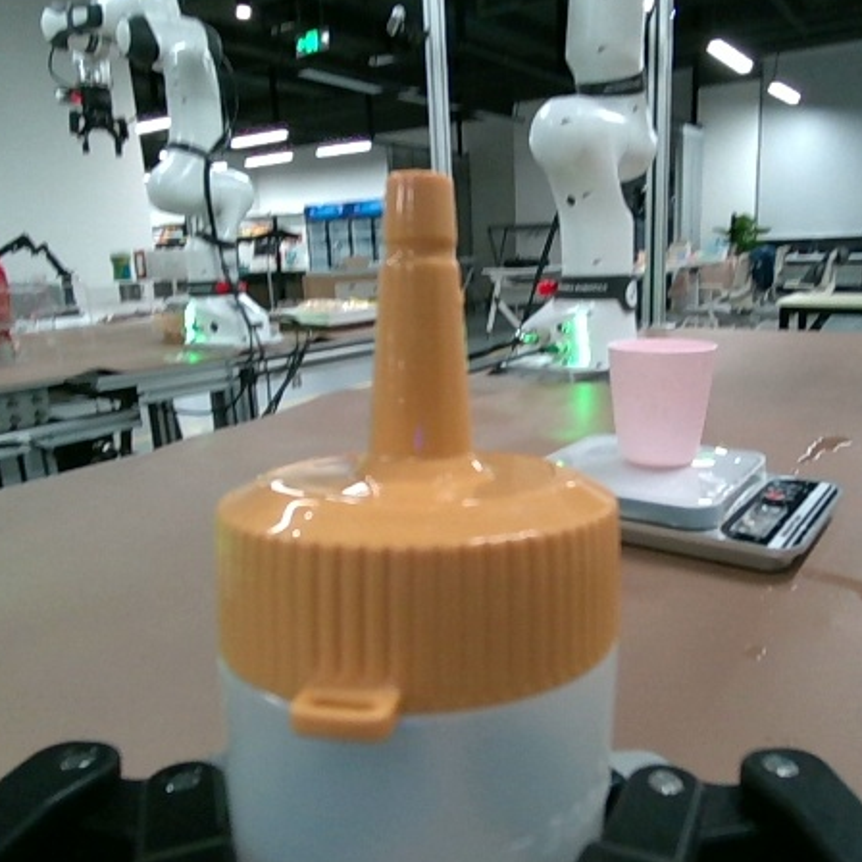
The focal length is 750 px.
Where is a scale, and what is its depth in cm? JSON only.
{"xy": [718, 508], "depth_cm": 45.8}
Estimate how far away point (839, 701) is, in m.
0.32
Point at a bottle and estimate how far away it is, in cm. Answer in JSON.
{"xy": [418, 585], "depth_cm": 7.8}
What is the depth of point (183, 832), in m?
0.10
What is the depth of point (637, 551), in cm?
47.6
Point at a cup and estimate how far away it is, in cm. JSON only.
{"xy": [659, 374], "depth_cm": 49.3}
